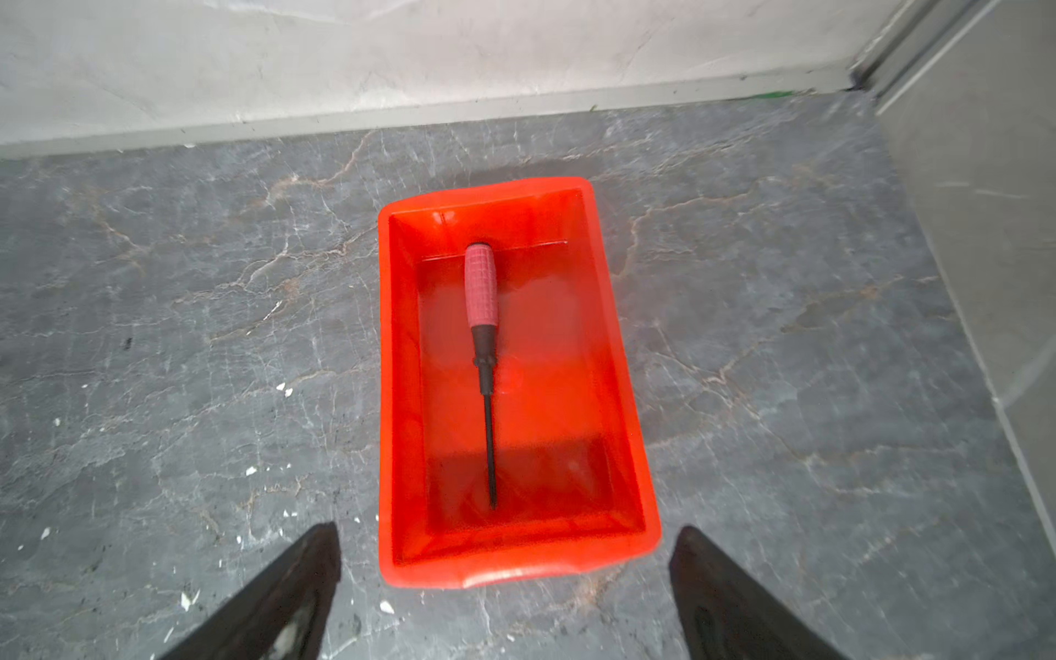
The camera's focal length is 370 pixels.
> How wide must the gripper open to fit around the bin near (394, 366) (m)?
0.127 m
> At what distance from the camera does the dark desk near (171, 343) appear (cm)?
27.3 cm
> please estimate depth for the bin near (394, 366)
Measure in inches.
8.0 in
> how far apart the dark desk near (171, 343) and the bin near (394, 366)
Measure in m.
0.200 m
